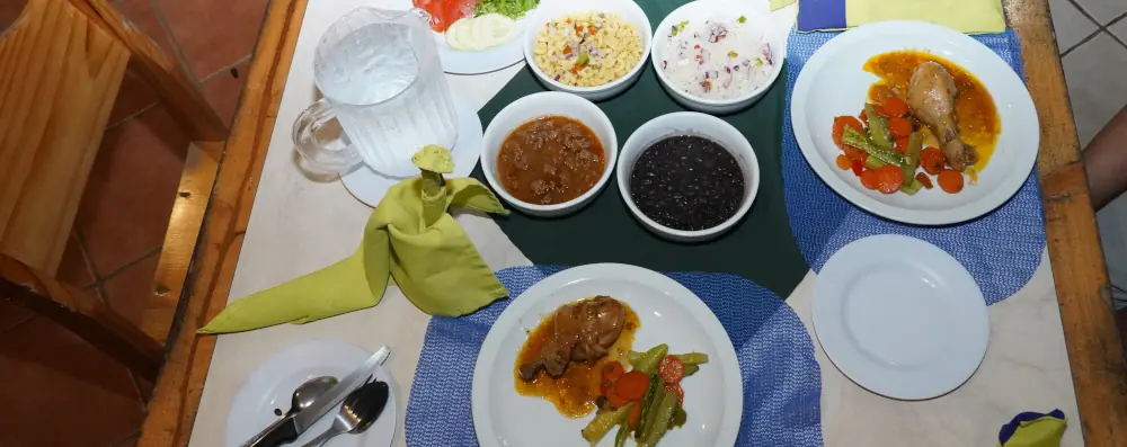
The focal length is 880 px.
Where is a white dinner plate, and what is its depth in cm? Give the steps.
Location: (849, 96)
Endpoints: (799, 80), (1034, 161)
Size in pixels = √((1034 - 799)² + (161 - 80)²) = 249 px
Physical size ≈ 27.6 cm
Depth = focal length × physical size / size in pixels = 880 × 27.6 / 249 = 97.5 cm
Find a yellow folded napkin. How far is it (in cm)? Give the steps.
Location: (391, 253)
Endpoints: (202, 332), (504, 208)
Size in pixels = √((504 - 202)² + (332 - 208)²) = 326 px
Physical size ≈ 32.9 cm
Depth = focal length × physical size / size in pixels = 880 × 32.9 / 326 = 88.8 cm
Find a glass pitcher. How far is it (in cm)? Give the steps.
Location: (376, 94)
Endpoints: (349, 170), (406, 10)
Size in pixels = √((406 - 349)² + (170 - 10)²) = 170 px
Physical size ≈ 18.1 cm
Depth = focal length × physical size / size in pixels = 880 × 18.1 / 170 = 93.7 cm
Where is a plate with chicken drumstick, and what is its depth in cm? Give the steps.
Location: (915, 123)
Endpoints: (796, 87), (1035, 159)
Size in pixels = √((1035 - 796)² + (159 - 87)²) = 250 px
Physical size ≈ 27.4 cm
Depth = focal length × physical size / size in pixels = 880 × 27.4 / 250 = 96.4 cm
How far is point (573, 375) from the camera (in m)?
0.869
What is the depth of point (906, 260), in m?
0.891
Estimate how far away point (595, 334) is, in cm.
85.9
